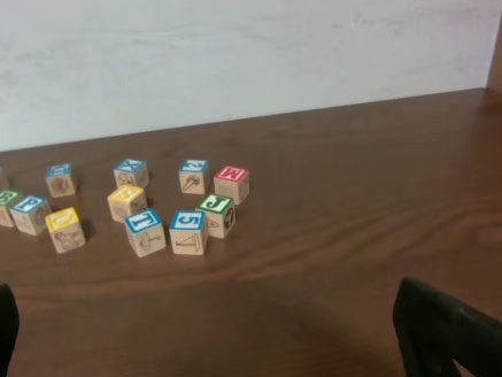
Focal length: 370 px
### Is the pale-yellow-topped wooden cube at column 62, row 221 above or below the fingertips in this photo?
Above.

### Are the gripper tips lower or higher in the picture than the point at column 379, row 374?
Higher.

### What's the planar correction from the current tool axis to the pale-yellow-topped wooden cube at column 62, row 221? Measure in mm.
137 mm to the left / 120 mm down.

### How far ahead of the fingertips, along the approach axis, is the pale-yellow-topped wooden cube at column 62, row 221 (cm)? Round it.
25 cm.

